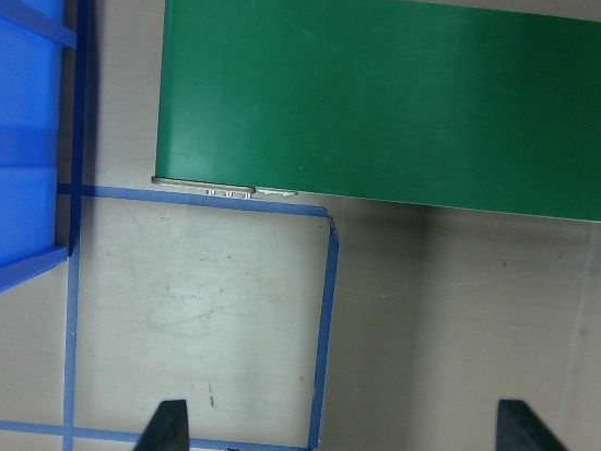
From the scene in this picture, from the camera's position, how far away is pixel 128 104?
457 mm

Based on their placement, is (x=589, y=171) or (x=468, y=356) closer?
(x=589, y=171)

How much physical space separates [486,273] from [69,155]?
0.400 metres

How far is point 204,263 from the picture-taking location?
1.560 ft

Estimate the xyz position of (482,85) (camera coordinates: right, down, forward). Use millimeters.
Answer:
(138, -106, 384)

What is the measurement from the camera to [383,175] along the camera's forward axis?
1.286 feet

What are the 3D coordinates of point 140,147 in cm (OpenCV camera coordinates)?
(-14.5, -7.0, 46.2)

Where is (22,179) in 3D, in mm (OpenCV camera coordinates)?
(-220, -36, 405)

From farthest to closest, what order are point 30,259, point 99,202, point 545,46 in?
point 99,202
point 30,259
point 545,46

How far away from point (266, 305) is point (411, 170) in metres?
0.189

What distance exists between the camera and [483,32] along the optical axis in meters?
0.379

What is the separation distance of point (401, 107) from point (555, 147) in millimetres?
124

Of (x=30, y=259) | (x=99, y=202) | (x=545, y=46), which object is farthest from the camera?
(x=99, y=202)

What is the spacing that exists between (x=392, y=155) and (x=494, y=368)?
9.59 inches

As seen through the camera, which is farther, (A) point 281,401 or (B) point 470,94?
(A) point 281,401

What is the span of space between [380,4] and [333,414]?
369 millimetres

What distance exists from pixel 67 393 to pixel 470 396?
392mm

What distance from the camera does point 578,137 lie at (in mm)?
388

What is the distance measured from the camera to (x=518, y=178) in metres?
0.391

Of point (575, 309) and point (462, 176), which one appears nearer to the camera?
point (462, 176)

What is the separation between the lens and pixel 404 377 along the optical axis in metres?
0.488

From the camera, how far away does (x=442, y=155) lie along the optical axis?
0.390m

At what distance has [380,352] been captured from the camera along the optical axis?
0.485 m
